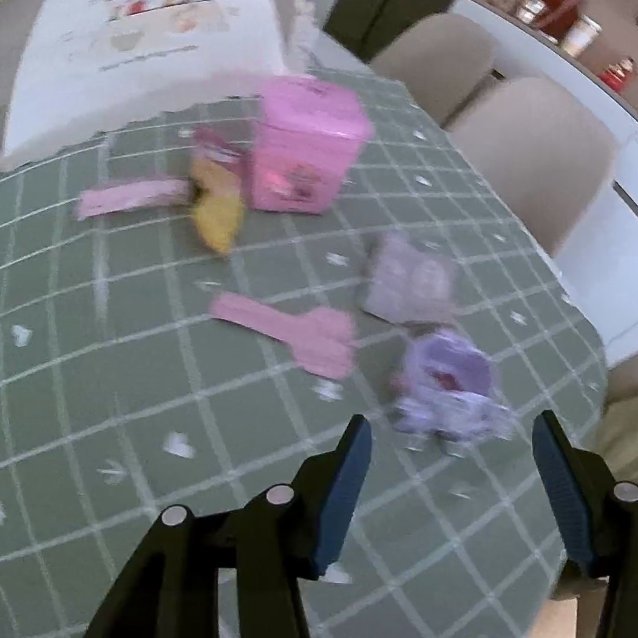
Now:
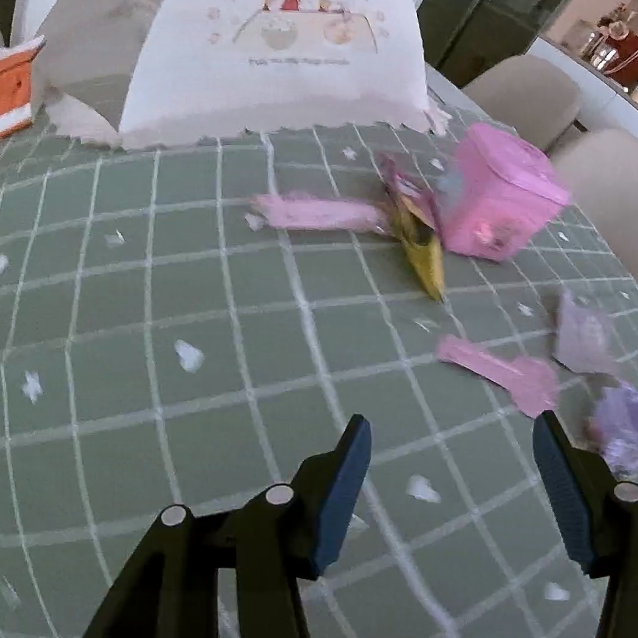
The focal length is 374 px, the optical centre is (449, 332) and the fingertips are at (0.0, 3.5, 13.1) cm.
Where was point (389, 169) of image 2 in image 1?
[203, 141]
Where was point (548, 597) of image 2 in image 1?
[329, 579]
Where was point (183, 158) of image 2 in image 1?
[39, 170]
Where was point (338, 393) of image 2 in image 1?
[111, 357]
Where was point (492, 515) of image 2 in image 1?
[251, 475]
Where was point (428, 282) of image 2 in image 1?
[207, 243]
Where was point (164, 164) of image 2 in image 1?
[27, 178]
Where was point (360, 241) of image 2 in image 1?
[169, 214]
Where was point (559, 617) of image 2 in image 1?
[343, 602]
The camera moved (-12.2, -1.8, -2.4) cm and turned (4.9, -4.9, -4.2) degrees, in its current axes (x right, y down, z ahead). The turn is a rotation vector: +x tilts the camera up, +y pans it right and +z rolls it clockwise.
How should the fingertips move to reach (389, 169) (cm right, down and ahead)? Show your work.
Same point in image 1: (203, 141)
Lens distortion: too large to triangulate
Depth by eye ≈ 28.4 cm
Right of the camera ≈ -5.0 cm
Down from the camera ≈ -13.4 cm
Offset = (right, down, depth) − fingertips = (-5.0, -13.4, 28.4) − (0.0, 3.5, 13.1) = (-5.0, -16.9, 15.3) cm
Would closing now pinch that exact spot? no
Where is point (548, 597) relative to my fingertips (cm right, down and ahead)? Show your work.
Same point in image 1: (329, 579)
Lens distortion: too large to triangulate
Depth by eye ≈ 17.5 cm
Right of the camera ≈ 5.9 cm
Down from the camera ≈ 15.7 cm
Offset = (right, down, depth) − fingertips = (5.9, 15.7, 17.5) − (0.0, 3.5, 13.1) = (5.9, 12.2, 4.4) cm
Would closing now pinch that exact spot? no
